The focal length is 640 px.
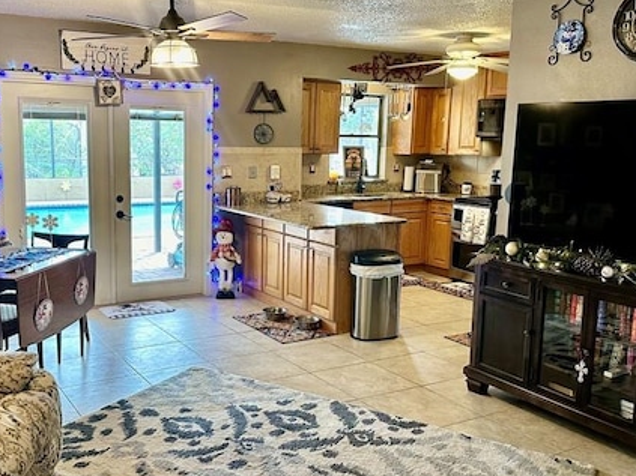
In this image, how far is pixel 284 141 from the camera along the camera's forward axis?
22.6 ft

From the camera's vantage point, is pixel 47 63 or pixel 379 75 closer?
pixel 47 63

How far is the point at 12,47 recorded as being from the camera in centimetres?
513

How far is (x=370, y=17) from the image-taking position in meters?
5.27

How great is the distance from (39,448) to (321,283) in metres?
3.23

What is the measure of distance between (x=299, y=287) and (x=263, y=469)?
275 cm

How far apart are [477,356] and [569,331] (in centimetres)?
69

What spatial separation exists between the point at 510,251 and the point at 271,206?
3145 mm

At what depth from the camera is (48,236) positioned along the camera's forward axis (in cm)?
507

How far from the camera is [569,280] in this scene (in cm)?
369

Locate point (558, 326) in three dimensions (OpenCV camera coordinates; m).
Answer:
(1.38, 0.51, 3.83)

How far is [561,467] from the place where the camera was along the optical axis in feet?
11.0

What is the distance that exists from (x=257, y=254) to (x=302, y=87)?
196 cm

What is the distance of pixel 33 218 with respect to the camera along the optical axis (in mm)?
5343

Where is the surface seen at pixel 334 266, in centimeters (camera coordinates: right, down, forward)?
(13, 24, 537)

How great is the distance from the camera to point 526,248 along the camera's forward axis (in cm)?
398

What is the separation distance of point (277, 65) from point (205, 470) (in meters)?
4.65

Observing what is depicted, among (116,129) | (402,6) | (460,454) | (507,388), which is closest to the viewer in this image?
(460,454)

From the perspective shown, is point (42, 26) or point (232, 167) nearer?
point (42, 26)

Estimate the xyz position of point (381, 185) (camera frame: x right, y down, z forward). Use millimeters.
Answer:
(827, -703, 8600)

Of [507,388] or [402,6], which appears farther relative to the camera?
[402,6]

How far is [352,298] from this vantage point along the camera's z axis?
549 cm

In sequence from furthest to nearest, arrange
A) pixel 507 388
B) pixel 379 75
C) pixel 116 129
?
pixel 379 75, pixel 116 129, pixel 507 388
